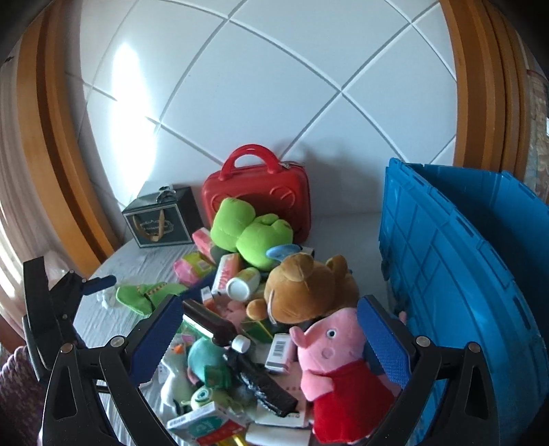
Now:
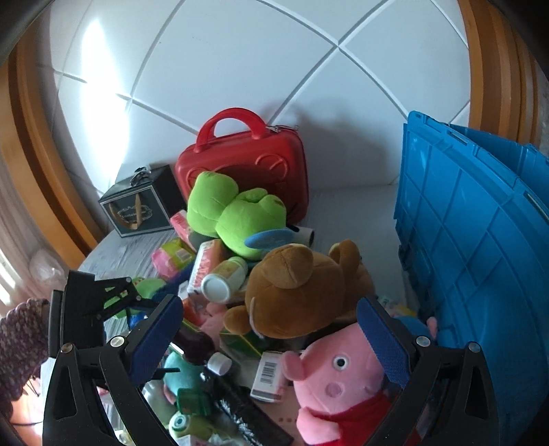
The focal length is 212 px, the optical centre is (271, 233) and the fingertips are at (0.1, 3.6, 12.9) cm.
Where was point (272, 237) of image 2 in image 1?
[285, 249]
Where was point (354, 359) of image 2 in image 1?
[341, 330]
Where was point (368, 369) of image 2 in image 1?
[351, 338]
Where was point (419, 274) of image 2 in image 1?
[393, 282]
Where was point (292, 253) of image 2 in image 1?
[301, 258]
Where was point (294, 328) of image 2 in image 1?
[300, 313]
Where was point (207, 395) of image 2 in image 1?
[230, 368]
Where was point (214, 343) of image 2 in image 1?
[236, 329]
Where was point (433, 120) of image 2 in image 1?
[405, 165]
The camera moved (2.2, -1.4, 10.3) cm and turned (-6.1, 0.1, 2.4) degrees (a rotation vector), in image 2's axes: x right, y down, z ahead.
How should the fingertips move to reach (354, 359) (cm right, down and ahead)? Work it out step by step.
Match in image 1: (341, 330)
Lens distortion: too large to triangulate
Depth ≈ 14.9 cm
Right of the camera ≈ 7.2 cm
Down from the camera ≈ 10.9 cm
From the fingertips = (right, down, depth) − fingertips = (7.2, 10.9, 14.9) − (0.1, 3.6, 12.9) = (7.1, 7.3, 2.0) cm
If I closed now, would that point be between the fingertips? no
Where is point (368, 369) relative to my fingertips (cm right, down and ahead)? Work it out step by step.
Match in image 1: (351, 338)
Lens distortion: too large to triangulate
Depth ≈ 14.0 cm
Right of the camera ≈ 8.3 cm
Down from the camera ≈ 11.6 cm
From the fingertips = (right, down, depth) − fingertips = (8.3, 11.6, 14.0) − (0.1, 3.6, 12.9) = (8.2, 8.0, 1.1) cm
If I closed now, would that point be between the fingertips? no
